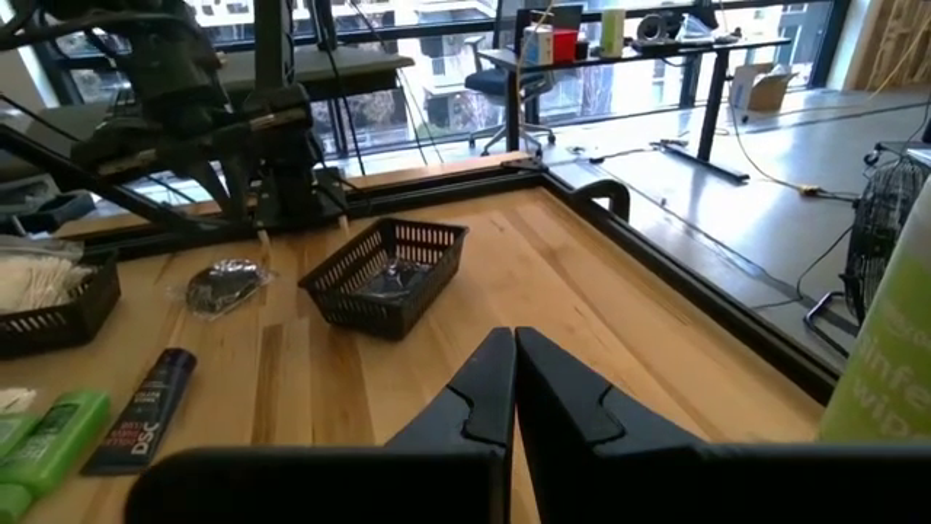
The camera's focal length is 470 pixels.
Q1. Across the image, toward the bright green bottle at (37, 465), which way does the black basket at (425, 242) need to go? Left or right?
A1. left

Q2. Is the black basket at (425, 242) too wide for the fingers, given they open to 80 mm? Reply YES or NO.
A2. YES

Q3. Is the black basket at (425, 242) farther from or closer to the camera than the bright green bottle? State which.
A3. farther

Q4. To land on the bright green bottle, should the black basket at (425, 242) move up or down on screen?
A4. down

